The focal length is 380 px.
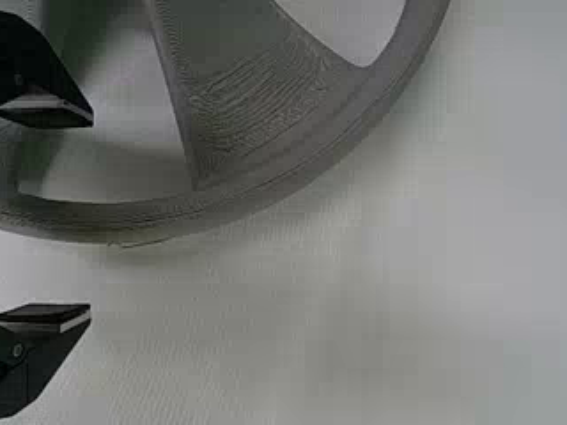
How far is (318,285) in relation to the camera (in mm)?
194

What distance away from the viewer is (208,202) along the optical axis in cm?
14.3

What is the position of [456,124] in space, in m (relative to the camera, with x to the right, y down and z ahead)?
(0.092, -0.047, 0.211)

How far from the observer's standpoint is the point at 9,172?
0.551ft

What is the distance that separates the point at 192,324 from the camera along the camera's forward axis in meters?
0.18

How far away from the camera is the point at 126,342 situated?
0.588ft

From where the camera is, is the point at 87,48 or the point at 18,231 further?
the point at 87,48

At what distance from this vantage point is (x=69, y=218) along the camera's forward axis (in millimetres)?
135

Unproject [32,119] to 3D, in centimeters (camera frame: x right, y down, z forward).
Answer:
(-9.3, -3.5, 13.6)

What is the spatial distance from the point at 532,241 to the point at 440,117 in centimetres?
8.2

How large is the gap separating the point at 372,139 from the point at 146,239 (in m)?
0.13

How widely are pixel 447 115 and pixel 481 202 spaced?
5.0 cm

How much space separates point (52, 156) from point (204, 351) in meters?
0.12

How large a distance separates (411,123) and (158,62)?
13.6cm

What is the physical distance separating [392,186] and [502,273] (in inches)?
2.93

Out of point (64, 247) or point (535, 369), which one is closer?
point (64, 247)

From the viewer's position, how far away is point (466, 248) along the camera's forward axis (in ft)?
0.68

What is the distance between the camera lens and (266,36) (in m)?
0.19

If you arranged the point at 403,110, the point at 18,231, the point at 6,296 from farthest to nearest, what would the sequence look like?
the point at 403,110
the point at 6,296
the point at 18,231

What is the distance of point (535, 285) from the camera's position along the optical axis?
0.689ft

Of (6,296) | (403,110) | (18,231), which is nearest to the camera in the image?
(18,231)

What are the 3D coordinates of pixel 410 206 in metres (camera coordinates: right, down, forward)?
(0.065, -0.003, 0.203)

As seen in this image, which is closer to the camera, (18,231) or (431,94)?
(18,231)
